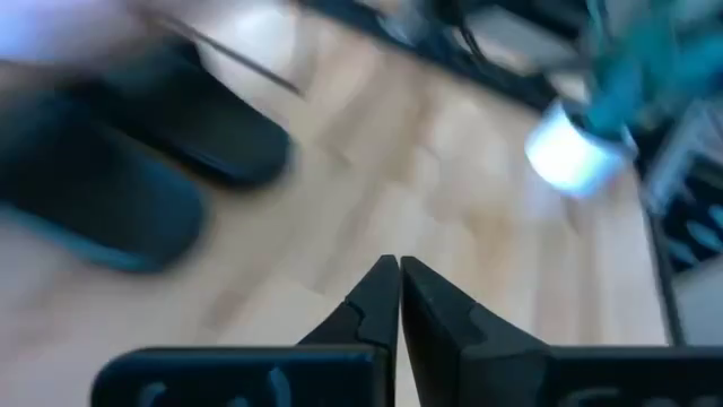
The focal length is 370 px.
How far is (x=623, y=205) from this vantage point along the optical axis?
20.71 inches

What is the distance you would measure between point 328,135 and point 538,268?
0.284m

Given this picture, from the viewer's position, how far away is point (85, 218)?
0.267m

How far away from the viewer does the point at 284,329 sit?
28.4 cm

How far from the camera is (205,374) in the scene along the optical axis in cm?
3.4

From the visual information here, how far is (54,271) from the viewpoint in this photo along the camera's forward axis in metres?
0.264

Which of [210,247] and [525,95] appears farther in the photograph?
[525,95]

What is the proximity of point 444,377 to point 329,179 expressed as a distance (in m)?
0.344

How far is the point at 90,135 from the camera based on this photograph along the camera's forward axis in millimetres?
313

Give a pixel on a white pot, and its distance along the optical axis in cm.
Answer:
(571,153), 47.7 cm

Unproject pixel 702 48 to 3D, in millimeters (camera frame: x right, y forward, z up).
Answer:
(349, 375, 165)

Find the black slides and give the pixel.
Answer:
(113, 180)

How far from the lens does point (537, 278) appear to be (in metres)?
0.390

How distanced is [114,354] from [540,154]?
524 millimetres

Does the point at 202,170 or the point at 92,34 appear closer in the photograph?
the point at 202,170

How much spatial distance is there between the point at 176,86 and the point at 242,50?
0.536 feet

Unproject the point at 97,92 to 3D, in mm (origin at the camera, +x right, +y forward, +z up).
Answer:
(-254, 344, 110)

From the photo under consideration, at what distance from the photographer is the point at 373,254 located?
1.151 feet

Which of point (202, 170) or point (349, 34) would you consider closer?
point (202, 170)
